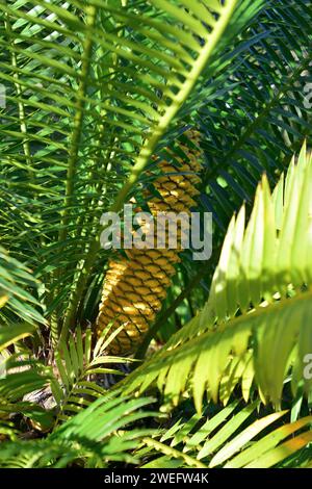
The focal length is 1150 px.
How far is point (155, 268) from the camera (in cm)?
193.9
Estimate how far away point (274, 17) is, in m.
2.082
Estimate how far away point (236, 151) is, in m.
2.066
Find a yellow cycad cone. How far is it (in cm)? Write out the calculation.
Position in the image: (149, 265)
Edges: (111, 353), (197, 132)
Size in the image = √((197 - 111)² + (353 - 132)²) = 237 px
Actual size ≈ 40.0 cm
Distance = focal length · actual size / size in the image = 1150 · 40.0 / 237 = 194.1 cm
